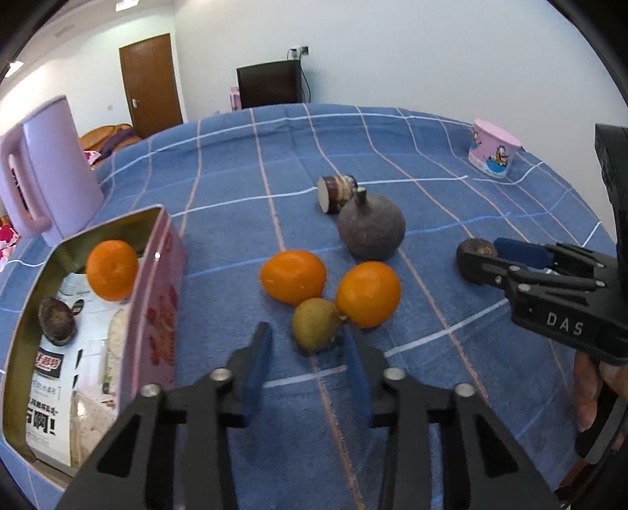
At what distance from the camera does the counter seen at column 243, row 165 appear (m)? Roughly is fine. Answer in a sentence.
The counter seen at column 243, row 165 lies at roughly 0.30 m from the camera.
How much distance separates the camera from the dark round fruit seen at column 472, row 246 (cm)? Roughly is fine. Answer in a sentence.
From the viewpoint of this photo, the dark round fruit seen at column 472, row 246 is 15 cm away.
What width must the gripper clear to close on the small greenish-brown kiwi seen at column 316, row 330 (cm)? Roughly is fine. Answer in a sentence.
The small greenish-brown kiwi seen at column 316, row 330 is roughly 3 cm across.
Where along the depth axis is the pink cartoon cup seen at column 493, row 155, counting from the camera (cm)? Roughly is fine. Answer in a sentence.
The distance between the lens and the pink cartoon cup seen at column 493, row 155 is 29 cm.
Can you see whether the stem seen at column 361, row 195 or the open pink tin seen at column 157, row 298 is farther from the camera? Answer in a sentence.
When the stem seen at column 361, row 195 and the open pink tin seen at column 157, row 298 are compared by camera distance, the farther is the stem.
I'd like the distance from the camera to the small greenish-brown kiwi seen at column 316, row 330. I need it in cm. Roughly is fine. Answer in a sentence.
The small greenish-brown kiwi seen at column 316, row 330 has a depth from the camera of 12 cm.
